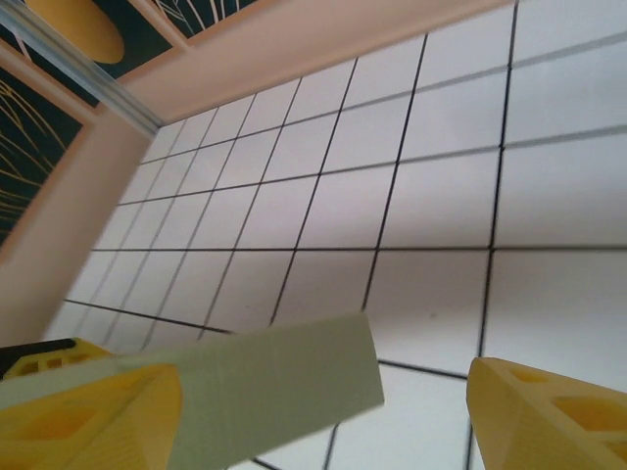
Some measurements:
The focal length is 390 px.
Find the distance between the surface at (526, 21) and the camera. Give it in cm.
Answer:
39.2 cm.
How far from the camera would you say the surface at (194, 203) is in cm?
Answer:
59.6 cm.
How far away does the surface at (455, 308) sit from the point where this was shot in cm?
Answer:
29.4 cm.
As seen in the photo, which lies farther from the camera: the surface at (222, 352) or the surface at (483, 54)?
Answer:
The surface at (483, 54).
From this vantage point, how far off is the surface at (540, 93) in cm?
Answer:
34.3 cm.
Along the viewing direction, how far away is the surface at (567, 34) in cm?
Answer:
35.6 cm.
